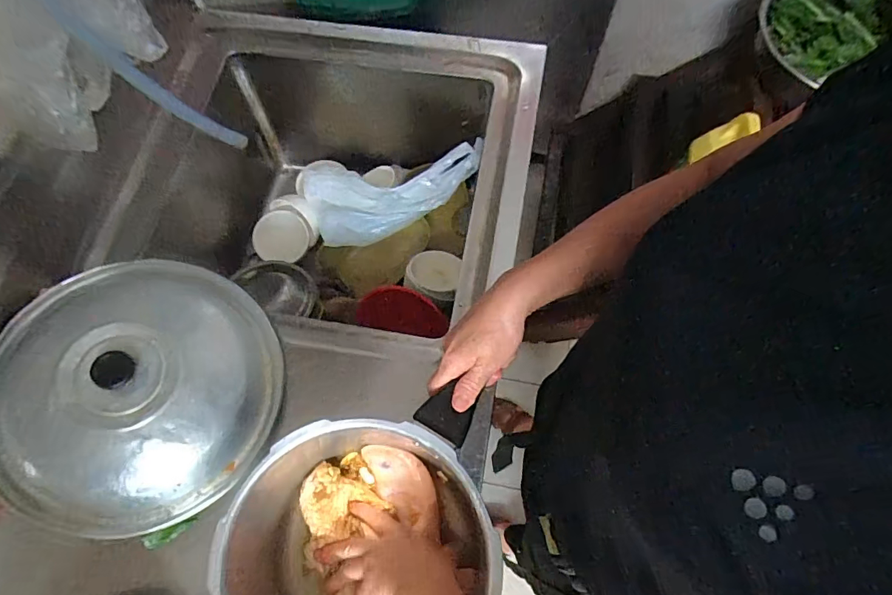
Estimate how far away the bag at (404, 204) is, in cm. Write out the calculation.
Endpoints: (301, 194), (480, 163)
Actual span ~ 34.2 cm
Span in the image = sqrt((480 - 301)**2 + (194 - 163)**2) = 182 px
Focal length ~ 470 px
Depth = focal length * actual span / span in the image = 470 * 34.2 / 182 = 88.3 cm
